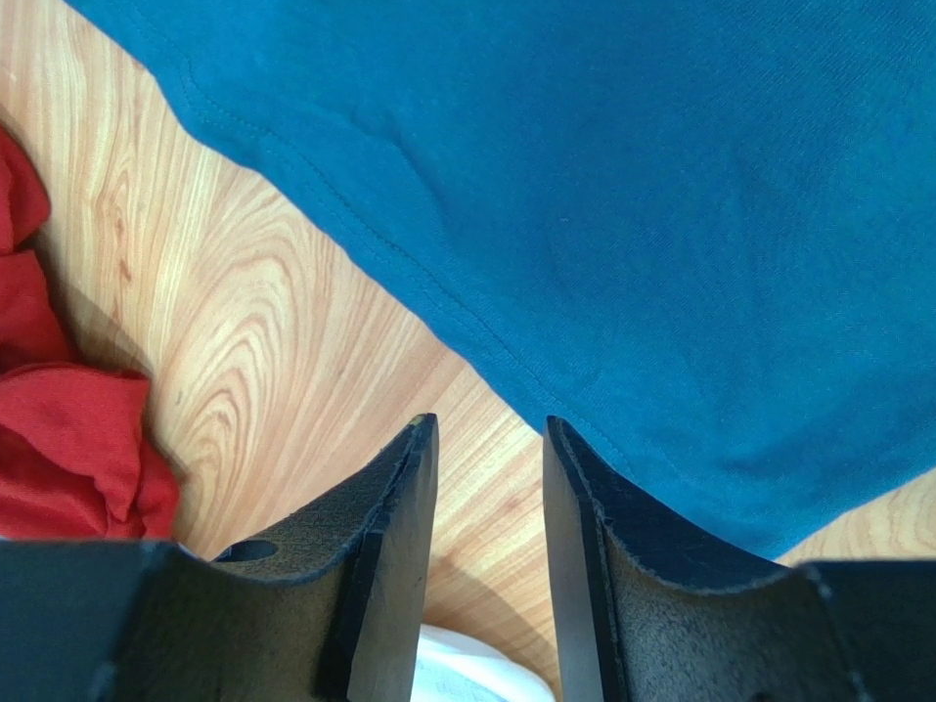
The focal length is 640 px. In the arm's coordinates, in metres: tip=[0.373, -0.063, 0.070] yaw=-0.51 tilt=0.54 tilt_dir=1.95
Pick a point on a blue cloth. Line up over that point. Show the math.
Blue cloth: at (731, 211)
Spot straight below the gripper: (573, 328)
Offset right in the image ≈ 0.039 m
Offset up in the image ≈ 0.043 m
Image right, in the arm's axes = (cos(yaw), sin(yaw)) = (cos(-0.51), sin(-0.51)) = (0.873, -0.488)
Image up, in the arm's axes = (-sin(yaw), cos(yaw)) = (0.488, 0.873)
Move = offset right × image right + offset up × image up = 0.039 × (0.873, -0.488) + 0.043 × (0.488, 0.873) = (0.055, 0.019) m
Goal = tip + move = (0.373, -0.063) + (0.055, 0.019) = (0.428, -0.044) m
Length of the move = √(0.055² + 0.019²) = 0.058 m
Lined up before the move (within 0.02 m)? 0.058 ≥ 0.02, so no
